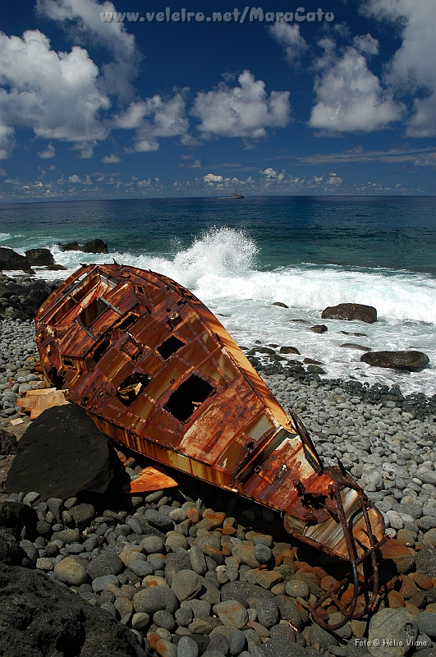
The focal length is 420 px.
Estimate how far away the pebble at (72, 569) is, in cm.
410.2
